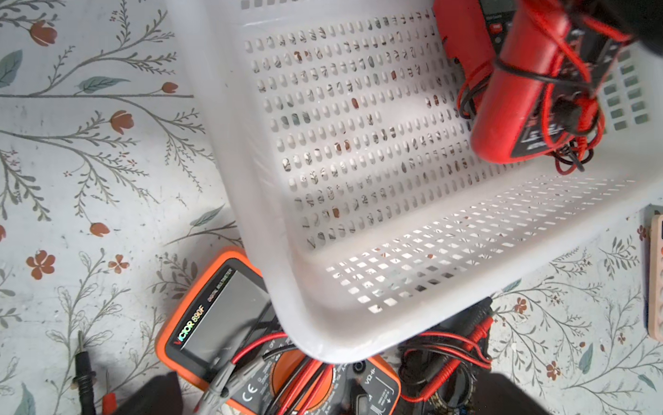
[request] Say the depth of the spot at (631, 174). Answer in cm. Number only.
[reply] 26.2
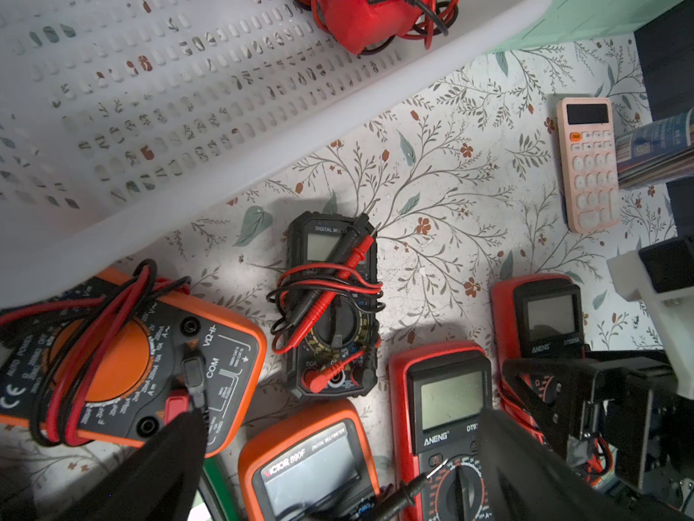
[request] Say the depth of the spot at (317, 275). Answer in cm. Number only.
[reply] 18.9
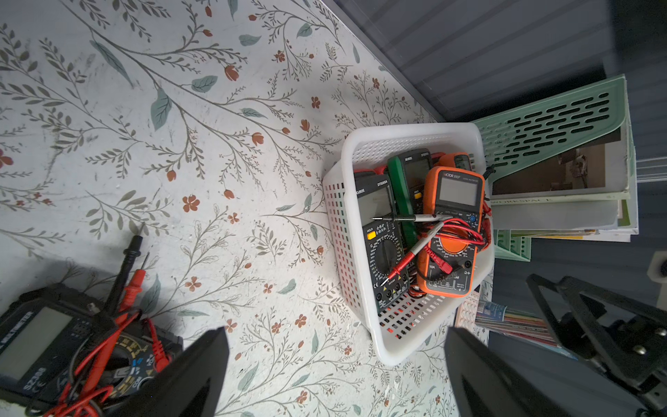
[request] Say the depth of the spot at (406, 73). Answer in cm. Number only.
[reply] 50.1
